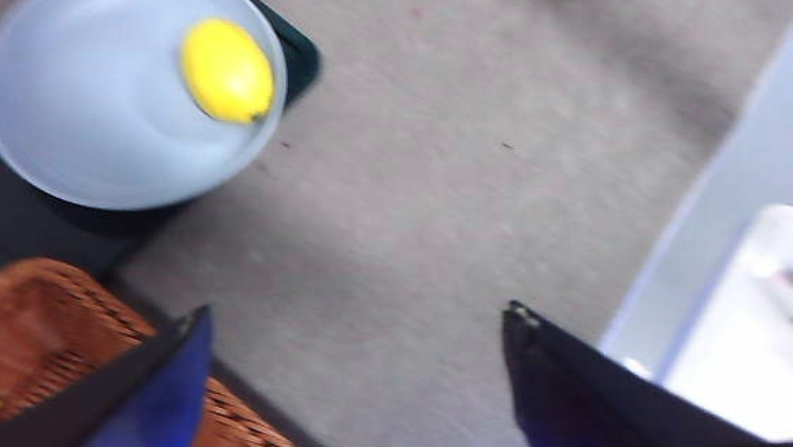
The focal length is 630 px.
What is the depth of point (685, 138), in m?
0.493
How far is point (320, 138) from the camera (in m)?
0.466
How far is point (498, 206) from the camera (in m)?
0.456
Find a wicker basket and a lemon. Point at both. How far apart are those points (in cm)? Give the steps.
Wicker basket: at (29, 323), depth ≈ 36.9 cm
Lemon: at (226, 70), depth ≈ 42.2 cm
Gap across the image ≈ 18.9 cm
Depth gap = 42.2 − 36.9 = 5.3 cm
Straight-line distance = √(gap across the image² + depth gap²) = √(18.9² + 5.3²) = 19.6 cm
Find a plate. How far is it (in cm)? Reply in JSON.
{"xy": [85, 99], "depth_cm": 45.9}
